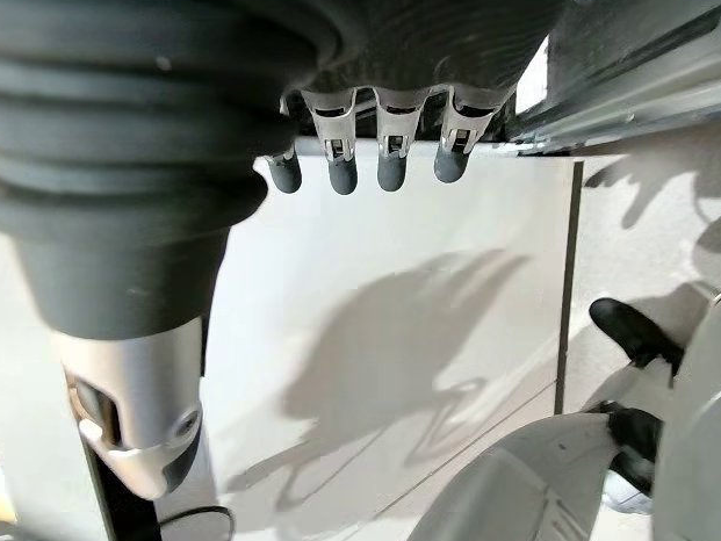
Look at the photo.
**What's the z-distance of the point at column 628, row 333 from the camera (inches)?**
roughly 24.8 inches

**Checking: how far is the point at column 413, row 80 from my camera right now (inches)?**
roughly 3.2 inches

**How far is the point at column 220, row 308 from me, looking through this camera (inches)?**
roughly 12.5 inches

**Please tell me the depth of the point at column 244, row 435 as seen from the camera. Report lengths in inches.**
roughly 13.7 inches

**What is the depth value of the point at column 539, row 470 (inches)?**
roughly 11.5 inches

